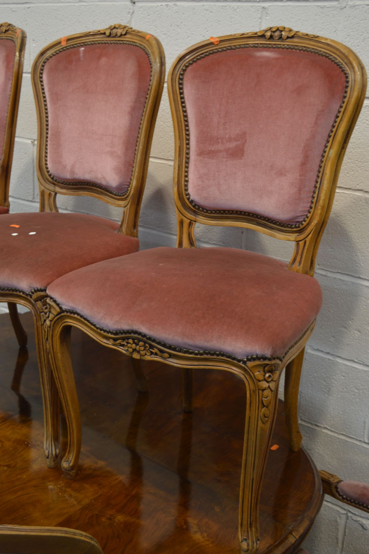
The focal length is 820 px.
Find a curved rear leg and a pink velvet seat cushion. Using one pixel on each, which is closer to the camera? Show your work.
Curved rear leg: pixel (293, 400), depth: about 186.3 cm
Pink velvet seat cushion: pixel (196, 298), depth: about 155.9 cm
Depths: 155.9 < 186.3
Closer to the camera: pink velvet seat cushion
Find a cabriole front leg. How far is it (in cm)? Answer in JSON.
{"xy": [47, 395], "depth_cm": 180.4}
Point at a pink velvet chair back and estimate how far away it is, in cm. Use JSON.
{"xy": [263, 132], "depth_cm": 186.0}
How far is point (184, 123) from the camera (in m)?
1.96
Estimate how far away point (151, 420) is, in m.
1.99
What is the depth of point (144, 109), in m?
2.02
